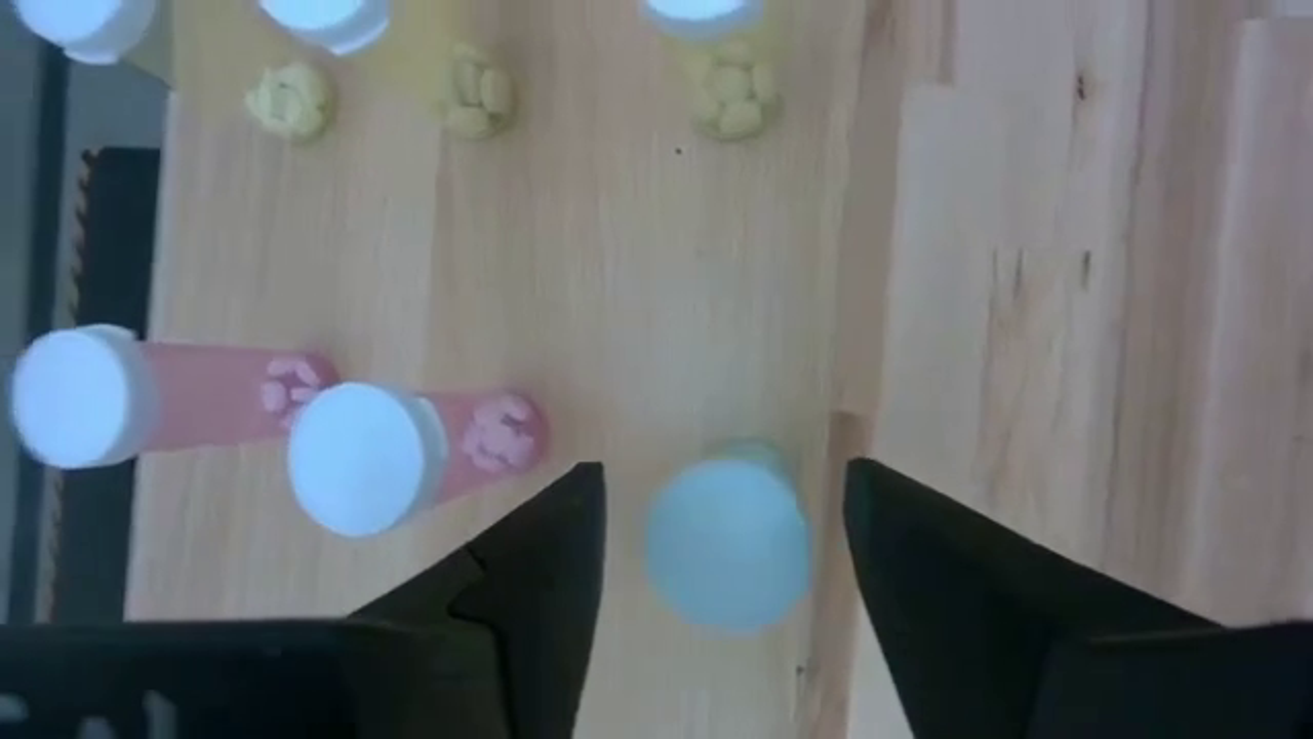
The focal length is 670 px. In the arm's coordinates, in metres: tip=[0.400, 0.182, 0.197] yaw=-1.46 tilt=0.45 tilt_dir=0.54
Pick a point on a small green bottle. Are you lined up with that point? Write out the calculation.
Small green bottle: pixel (727, 540)
Where the gripper would land: (724, 492)
Error right in the image ≈ 0.002 m
Error up in the image ≈ -0.005 m
Image right, in the arm's axes = (cos(yaw), sin(yaw)) = (cos(-1.46), sin(-1.46)) = (0.111, -0.994)
Image up, in the arm's axes = (-sin(yaw), cos(yaw)) = (0.994, 0.111)
Move = error right · image right + error up · image up = 0.002 · (0.111, -0.994) + (-0.005) · (0.994, 0.111) = (-0.005, -0.003) m
New position = tip + move = (0.400, 0.182) + (-0.005, -0.003) = (0.395, 0.179) m
Distance to move = √((-0.005)² + (-0.003)²) = 0.006 m
Lined up (within 0.02 m)? 0.006 < 0.02, so yes
